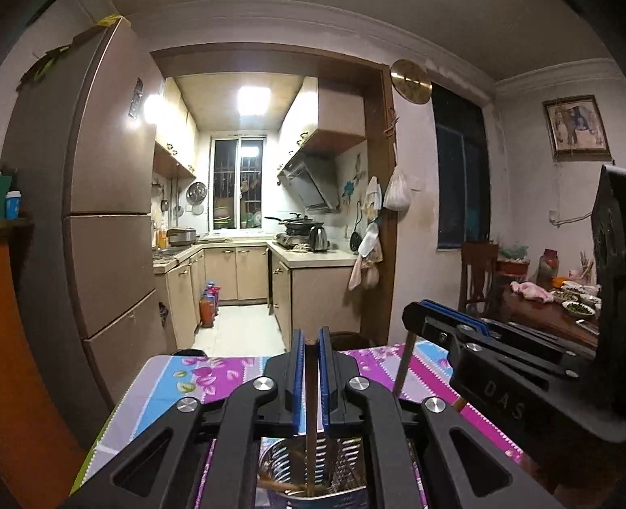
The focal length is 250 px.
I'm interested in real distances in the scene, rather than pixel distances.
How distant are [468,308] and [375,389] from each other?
2.04 meters

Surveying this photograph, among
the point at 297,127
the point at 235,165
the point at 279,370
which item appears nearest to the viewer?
the point at 279,370

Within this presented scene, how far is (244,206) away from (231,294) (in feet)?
4.17

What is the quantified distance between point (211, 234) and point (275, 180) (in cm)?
116.3

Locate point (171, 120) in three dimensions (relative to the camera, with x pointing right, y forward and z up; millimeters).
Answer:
(-1209, 1673, 1176)

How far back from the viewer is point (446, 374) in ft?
1.54

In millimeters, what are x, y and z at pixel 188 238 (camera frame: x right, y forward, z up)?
(-1412, 2590, 200)

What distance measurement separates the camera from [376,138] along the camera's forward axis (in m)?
1.48

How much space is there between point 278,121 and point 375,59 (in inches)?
74.08

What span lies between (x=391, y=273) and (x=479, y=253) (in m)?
0.85

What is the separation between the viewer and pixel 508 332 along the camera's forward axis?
4.21 inches

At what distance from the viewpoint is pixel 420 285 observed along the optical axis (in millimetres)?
1548

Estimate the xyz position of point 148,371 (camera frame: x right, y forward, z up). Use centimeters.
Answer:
(-38.4, 44.0, -26.6)

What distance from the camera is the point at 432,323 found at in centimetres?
12.3

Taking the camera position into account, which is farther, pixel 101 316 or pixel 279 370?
pixel 101 316

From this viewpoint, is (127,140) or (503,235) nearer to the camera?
(127,140)

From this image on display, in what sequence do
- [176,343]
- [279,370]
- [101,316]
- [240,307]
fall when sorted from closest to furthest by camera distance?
[279,370], [101,316], [176,343], [240,307]

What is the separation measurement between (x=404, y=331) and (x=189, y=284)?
1776 mm

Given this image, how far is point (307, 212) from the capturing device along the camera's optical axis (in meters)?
2.94

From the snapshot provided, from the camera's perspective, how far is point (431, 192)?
148.7cm

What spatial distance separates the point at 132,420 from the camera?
0.926ft

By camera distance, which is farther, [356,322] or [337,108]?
[356,322]

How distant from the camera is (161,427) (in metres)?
0.05
